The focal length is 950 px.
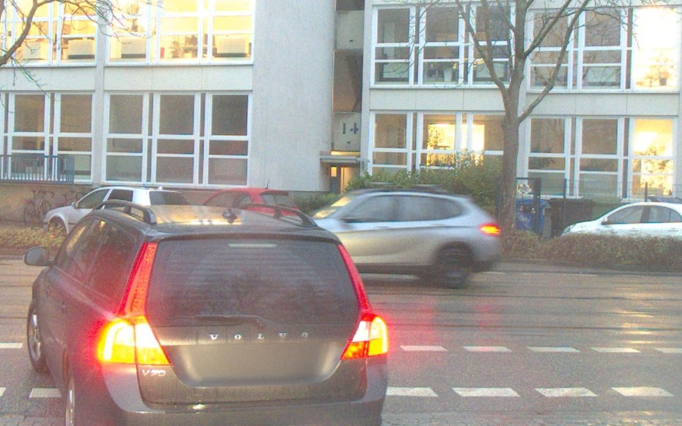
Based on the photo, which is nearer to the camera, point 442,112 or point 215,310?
point 215,310

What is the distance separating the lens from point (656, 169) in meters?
34.5

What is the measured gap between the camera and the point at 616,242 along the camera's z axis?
2220cm

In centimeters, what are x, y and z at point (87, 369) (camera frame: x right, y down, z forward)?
(-127, 75, 471)

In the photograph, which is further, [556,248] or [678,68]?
[678,68]

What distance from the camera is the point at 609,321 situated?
12.4m

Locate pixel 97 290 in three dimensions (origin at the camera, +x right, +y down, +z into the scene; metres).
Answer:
(-1.25, 0.38, 4.81)

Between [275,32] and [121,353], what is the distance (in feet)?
85.1

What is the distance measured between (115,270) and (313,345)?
3.67 ft

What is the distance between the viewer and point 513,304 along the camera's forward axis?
13.6 metres

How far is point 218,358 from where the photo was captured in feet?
15.7

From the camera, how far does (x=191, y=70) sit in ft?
97.5

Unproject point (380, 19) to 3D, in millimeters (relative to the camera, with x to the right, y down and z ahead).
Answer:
(1476, -7000, 35969)

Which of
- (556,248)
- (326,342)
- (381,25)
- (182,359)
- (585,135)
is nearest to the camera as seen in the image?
(182,359)

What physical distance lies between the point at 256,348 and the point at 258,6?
25028 millimetres

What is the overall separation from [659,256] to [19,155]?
76.0 feet

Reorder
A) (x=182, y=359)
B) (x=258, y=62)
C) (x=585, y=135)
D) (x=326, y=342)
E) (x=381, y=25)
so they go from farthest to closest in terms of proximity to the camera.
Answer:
(x=585, y=135) → (x=381, y=25) → (x=258, y=62) → (x=326, y=342) → (x=182, y=359)

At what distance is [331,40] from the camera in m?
36.1

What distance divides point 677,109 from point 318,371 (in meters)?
31.5

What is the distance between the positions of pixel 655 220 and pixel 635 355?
48.2 ft

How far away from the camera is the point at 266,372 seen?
4989mm

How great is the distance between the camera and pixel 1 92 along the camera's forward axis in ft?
104

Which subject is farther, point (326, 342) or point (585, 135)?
point (585, 135)
